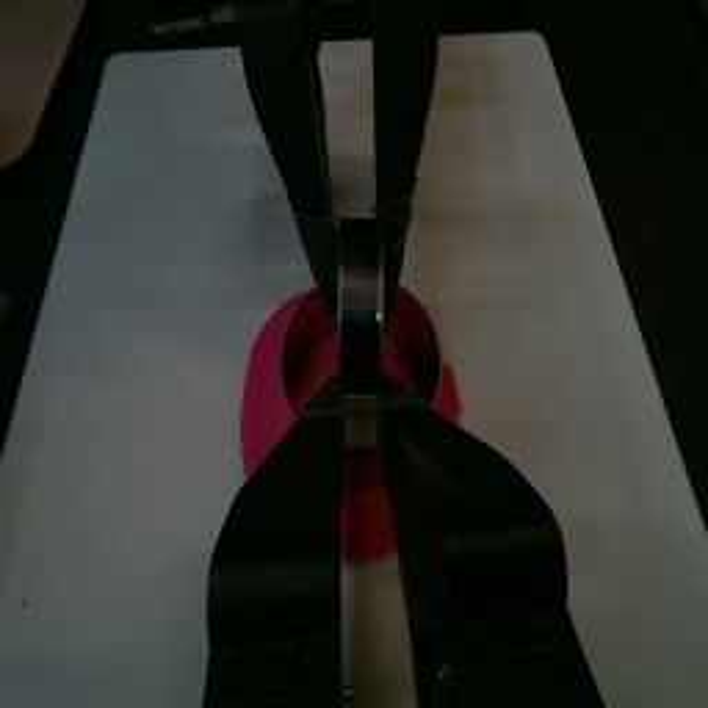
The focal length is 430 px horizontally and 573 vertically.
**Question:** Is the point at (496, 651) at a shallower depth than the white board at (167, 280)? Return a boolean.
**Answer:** True

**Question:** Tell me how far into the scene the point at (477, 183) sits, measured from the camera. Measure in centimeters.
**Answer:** 19.5 centimeters

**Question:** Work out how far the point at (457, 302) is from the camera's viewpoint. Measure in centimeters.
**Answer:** 17.6 centimeters

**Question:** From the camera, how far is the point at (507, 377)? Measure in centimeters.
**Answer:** 16.6 centimeters

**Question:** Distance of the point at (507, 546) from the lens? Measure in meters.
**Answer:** 0.073 meters

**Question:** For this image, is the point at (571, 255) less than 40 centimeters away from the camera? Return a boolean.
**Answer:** True

